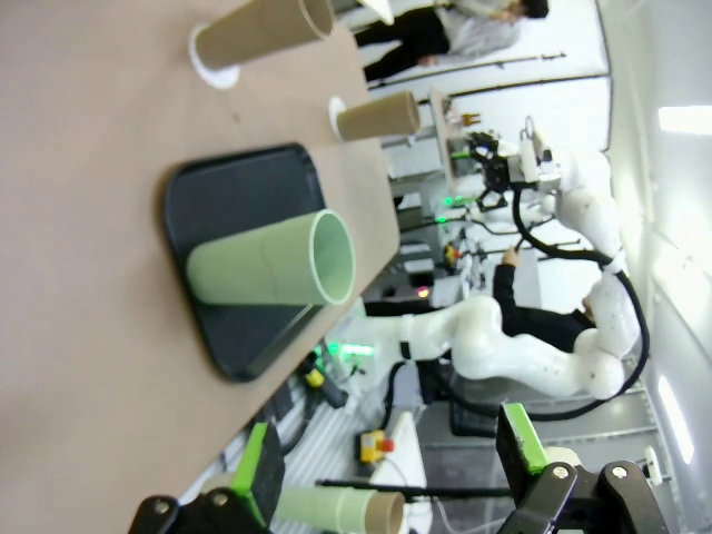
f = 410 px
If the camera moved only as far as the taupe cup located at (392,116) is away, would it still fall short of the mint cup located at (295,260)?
no
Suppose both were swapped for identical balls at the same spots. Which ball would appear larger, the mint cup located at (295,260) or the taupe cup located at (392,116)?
the mint cup
